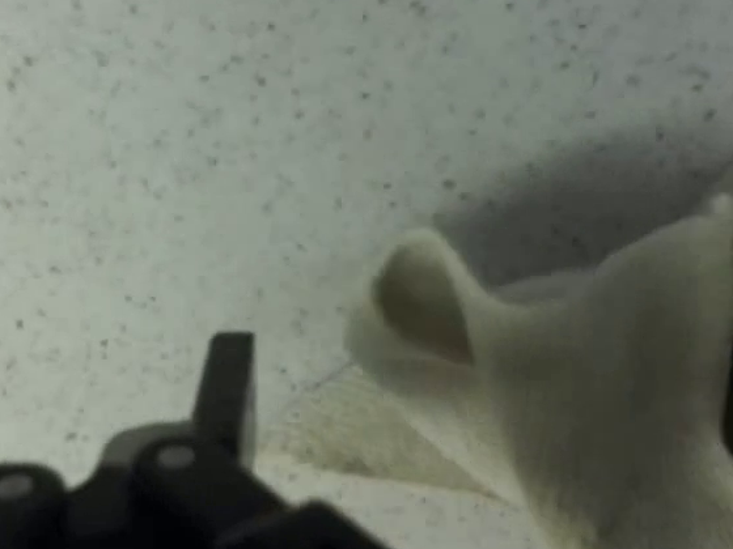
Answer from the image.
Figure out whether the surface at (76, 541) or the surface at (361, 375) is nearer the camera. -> the surface at (76, 541)
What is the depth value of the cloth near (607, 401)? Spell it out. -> eighteen centimetres
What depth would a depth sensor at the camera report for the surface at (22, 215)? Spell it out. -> nineteen centimetres
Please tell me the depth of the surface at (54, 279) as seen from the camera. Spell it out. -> twenty centimetres
